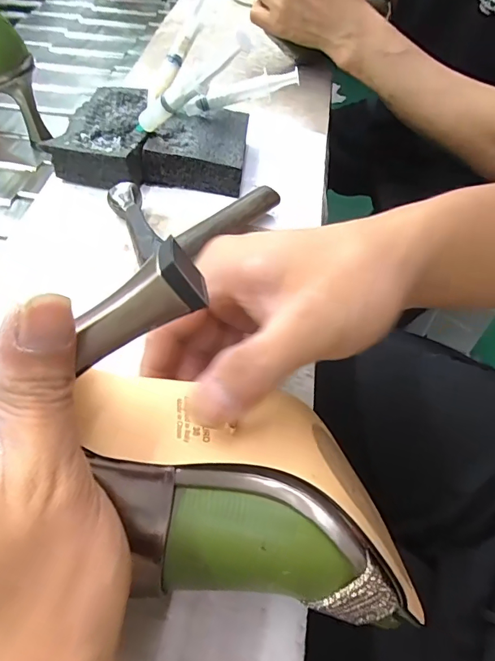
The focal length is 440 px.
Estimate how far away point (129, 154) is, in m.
0.399
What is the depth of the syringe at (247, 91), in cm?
40.6
